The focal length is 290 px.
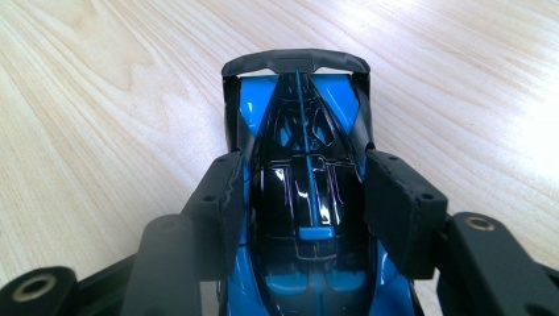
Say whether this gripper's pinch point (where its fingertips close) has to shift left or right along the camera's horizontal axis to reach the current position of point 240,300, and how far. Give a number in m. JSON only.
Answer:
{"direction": "left", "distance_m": 0.020}

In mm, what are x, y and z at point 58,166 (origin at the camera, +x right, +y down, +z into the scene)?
(-112, 5, 144)

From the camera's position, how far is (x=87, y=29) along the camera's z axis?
0.197 meters

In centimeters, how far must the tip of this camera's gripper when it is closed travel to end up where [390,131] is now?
6.9

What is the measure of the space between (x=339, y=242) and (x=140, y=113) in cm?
13.3

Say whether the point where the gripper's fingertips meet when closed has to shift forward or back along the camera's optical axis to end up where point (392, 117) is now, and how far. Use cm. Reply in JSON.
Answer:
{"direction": "forward", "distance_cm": 4.5}

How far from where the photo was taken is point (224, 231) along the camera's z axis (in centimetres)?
6.8

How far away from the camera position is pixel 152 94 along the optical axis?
0.549ft

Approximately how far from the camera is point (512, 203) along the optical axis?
0.133 m

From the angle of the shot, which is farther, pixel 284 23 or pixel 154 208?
pixel 284 23

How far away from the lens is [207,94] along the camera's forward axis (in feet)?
0.548

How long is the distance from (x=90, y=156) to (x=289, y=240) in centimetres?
12.2

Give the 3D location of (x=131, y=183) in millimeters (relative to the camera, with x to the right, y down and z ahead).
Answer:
(-72, 13, 139)

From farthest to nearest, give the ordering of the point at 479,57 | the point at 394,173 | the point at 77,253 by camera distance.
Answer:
the point at 479,57 > the point at 77,253 > the point at 394,173

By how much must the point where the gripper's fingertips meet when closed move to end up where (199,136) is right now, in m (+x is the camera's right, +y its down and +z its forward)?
(-0.051, -0.018, 0.040)

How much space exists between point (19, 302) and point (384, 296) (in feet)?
0.264

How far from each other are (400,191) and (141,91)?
0.509 feet

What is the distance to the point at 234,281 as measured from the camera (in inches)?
3.22

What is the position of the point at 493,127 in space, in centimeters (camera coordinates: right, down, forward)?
(11.6, -1.7, 15.4)

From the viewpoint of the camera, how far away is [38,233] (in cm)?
12.8

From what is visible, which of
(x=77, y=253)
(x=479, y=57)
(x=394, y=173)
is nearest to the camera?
(x=394, y=173)

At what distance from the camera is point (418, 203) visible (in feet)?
0.216

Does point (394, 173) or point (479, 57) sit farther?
point (479, 57)

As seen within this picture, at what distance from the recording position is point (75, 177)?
0.141 meters

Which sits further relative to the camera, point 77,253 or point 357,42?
point 357,42

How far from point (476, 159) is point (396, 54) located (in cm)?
8.1

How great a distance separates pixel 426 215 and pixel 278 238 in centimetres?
4.0
